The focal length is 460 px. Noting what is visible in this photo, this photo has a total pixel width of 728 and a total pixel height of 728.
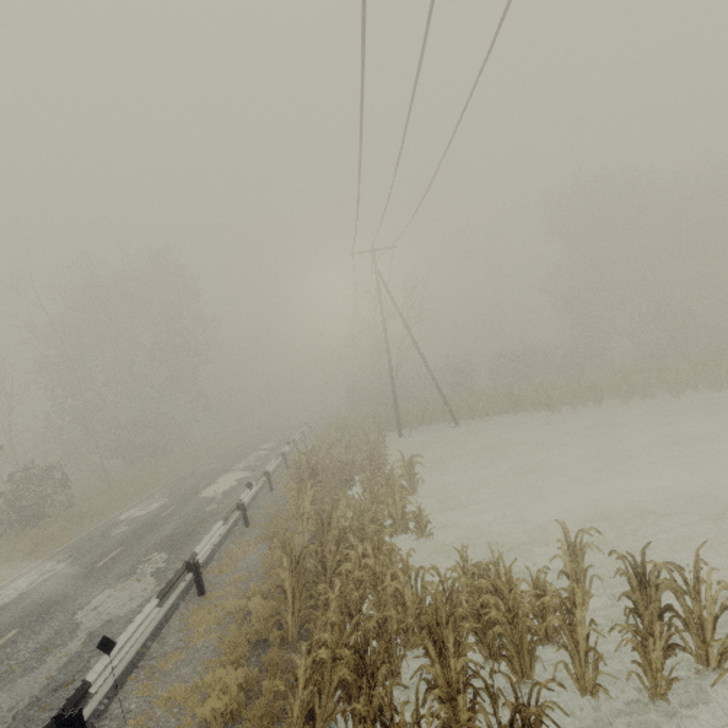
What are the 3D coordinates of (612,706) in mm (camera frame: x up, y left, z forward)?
(-4634, -3331, 6095)

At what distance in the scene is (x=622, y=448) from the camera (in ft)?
60.1

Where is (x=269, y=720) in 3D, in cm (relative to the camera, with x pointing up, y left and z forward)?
(-492, 132, 606)

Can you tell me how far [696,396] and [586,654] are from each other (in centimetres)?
2334

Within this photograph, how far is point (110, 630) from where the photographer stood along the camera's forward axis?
9525 mm

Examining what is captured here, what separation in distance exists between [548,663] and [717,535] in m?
5.81

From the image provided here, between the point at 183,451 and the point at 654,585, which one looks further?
the point at 183,451

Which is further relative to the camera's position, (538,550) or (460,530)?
(460,530)

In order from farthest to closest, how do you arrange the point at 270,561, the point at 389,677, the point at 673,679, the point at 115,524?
the point at 115,524, the point at 270,561, the point at 389,677, the point at 673,679

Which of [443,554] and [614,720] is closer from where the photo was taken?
[614,720]

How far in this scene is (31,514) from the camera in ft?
71.4

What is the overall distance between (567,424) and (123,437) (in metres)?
30.5

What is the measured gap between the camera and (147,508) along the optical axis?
70.1 feet

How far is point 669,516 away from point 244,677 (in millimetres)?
10658

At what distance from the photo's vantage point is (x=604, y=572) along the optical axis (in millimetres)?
9629

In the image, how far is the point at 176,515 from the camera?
1861 cm

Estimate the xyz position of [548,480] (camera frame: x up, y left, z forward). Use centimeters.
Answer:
(-420, -649, 1642)

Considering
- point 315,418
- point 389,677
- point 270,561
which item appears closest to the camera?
point 389,677
